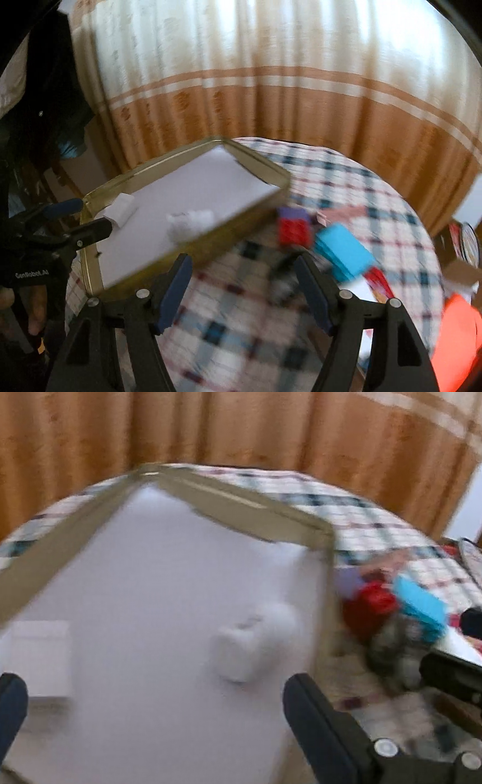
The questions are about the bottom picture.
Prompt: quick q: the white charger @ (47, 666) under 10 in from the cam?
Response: yep

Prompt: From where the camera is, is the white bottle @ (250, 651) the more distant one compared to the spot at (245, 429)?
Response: nope

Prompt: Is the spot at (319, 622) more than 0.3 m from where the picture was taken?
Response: nope

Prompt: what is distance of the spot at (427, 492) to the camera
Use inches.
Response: The camera is 30.3 in from the spot at (427, 492).

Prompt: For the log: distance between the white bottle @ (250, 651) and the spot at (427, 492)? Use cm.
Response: About 80.5 cm.

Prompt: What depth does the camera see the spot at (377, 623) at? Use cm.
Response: It's about 25.9 cm away.

